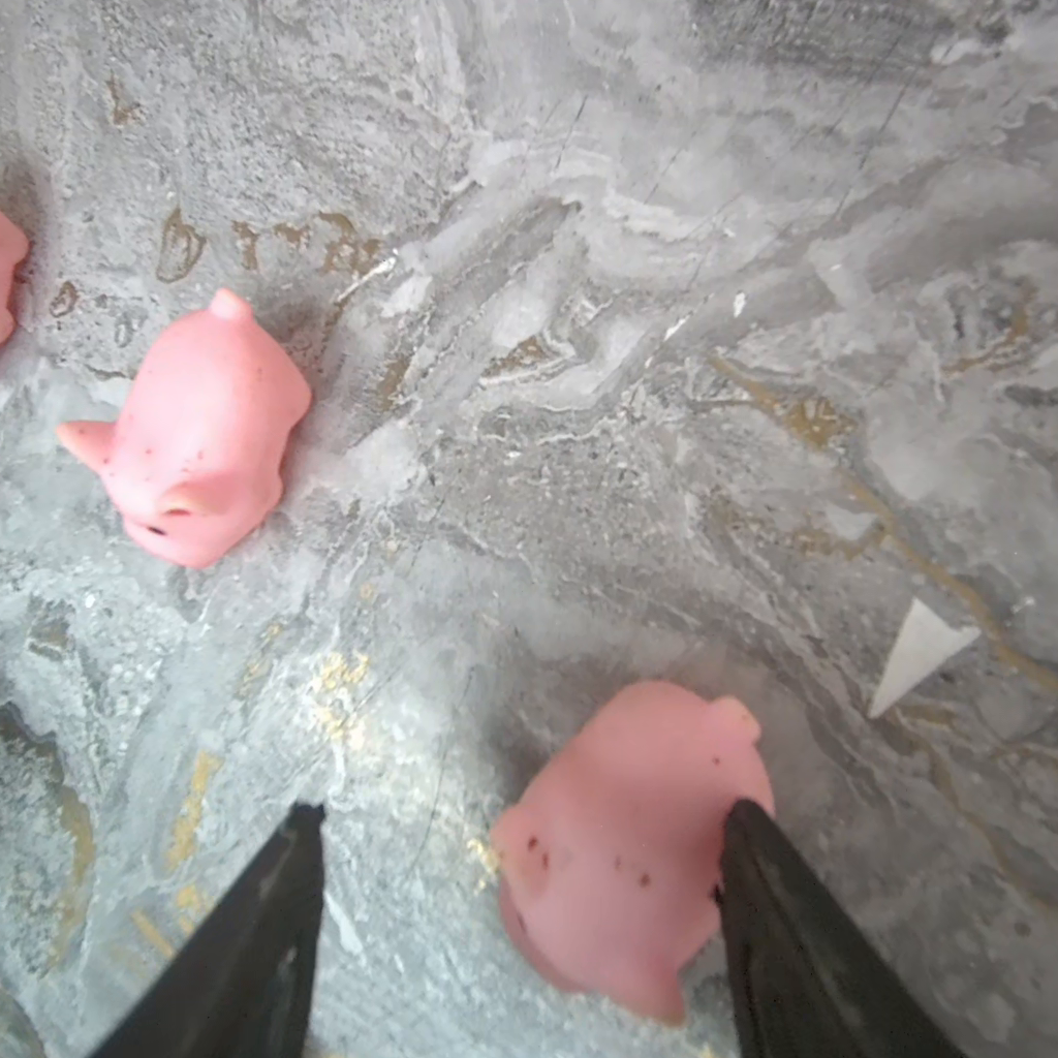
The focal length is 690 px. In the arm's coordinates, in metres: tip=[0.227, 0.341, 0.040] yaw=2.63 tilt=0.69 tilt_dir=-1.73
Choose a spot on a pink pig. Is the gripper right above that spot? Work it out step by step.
Pink pig: at (187, 460)
Spot straight below the gripper: (538, 838)
Gap right in the picture ≈ -0.065 m
Gap up in the picture ≈ 0.053 m
Picture right, in the arm's axes = (cos(yaw), sin(yaw)) = (cos(2.63), sin(2.63)) = (-0.872, 0.490)
Picture up, in the arm's axes = (-sin(yaw), cos(yaw)) = (-0.490, -0.872)
Move = gap right × picture right + gap up × picture up = -0.065 × (-0.872, 0.490) + 0.053 × (-0.490, -0.872) = (0.031, -0.078) m
Target = tip + move = (0.227, 0.341) + (0.031, -0.078) = (0.258, 0.263) m
Distance to move = √(0.031² + (-0.078)²) = 0.084 m
Lined up (within 0.02 m)? 0.084 ≥ 0.02, so no
